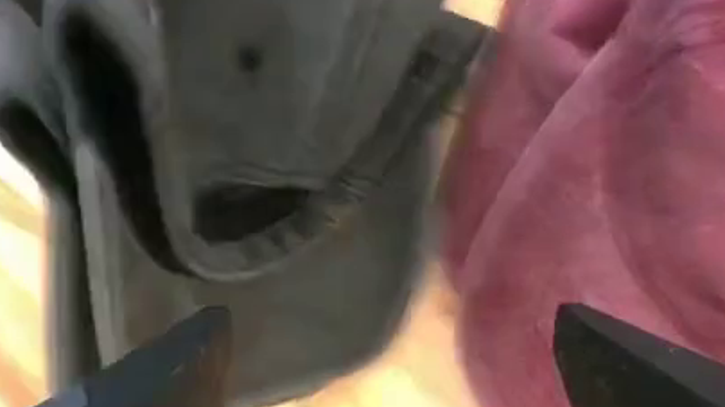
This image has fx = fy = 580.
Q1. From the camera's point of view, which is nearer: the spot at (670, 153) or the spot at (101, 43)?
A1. The spot at (101, 43), it seems.

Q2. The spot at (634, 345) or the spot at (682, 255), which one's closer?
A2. It looks like the spot at (634, 345) is nearer.

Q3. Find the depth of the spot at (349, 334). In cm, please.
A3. Close to 26.8 cm.

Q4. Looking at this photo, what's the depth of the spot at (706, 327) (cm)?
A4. Close to 17.4 cm.

